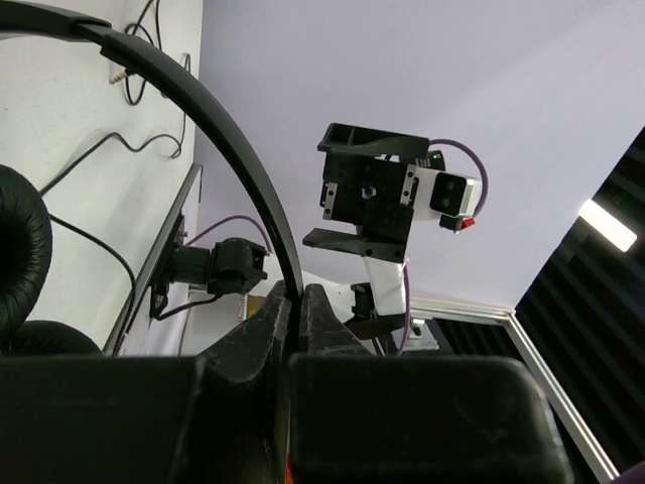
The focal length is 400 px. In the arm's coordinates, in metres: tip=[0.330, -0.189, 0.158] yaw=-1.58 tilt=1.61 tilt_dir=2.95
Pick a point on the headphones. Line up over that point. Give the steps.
Headphones: pixel (38, 22)
Going straight down, the gripper lands: left of the picture
Gap right in the picture ≈ 0.064 m
Gap up in the picture ≈ -0.039 m
Picture right, in the arm's axes = (cos(yaw), sin(yaw)) = (cos(-1.58), sin(-1.58)) = (-0.009, -1.000)
Picture up, in the arm's axes = (-sin(yaw), cos(yaw)) = (1.000, -0.009)
Move = gap right × picture right + gap up × picture up = 0.064 × (-0.009, -1.000) + (-0.039) × (1.000, -0.009) = (-0.040, -0.064) m
Target = tip + move = (0.330, -0.189) + (-0.040, -0.064) = (0.290, -0.253) m
Distance to move = √((-0.040)² + (-0.064)²) = 0.075 m
Lined up before moving (within 0.02 m)? 0.075 ≥ 0.02, so no
